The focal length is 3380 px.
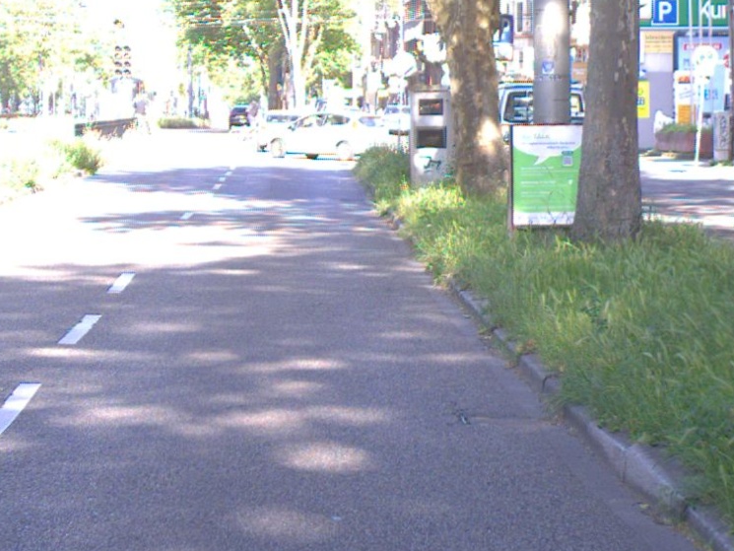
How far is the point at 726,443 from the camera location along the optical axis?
40.6 feet

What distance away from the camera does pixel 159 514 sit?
12409mm

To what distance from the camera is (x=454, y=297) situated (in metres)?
26.7

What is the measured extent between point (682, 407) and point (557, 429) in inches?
91.7

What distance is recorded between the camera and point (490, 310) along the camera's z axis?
987 inches

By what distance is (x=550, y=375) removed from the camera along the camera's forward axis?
762 inches

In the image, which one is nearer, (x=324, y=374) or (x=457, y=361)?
(x=324, y=374)

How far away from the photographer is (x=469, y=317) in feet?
79.9

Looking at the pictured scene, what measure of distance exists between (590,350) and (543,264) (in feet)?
25.7

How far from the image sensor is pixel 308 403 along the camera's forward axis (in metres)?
17.5

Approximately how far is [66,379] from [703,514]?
6777mm

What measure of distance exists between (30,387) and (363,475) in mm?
4507

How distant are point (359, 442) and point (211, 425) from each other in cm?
112

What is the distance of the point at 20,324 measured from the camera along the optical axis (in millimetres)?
22795

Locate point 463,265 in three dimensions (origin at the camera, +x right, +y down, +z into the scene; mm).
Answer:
(873, -87, 30718)

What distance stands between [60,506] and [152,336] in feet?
30.4

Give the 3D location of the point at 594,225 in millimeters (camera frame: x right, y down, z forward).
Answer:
(1948, -426, 28909)

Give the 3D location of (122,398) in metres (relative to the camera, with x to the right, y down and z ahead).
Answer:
(-1.26, 0.63, 17.46)

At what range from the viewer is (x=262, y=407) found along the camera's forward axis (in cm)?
1693
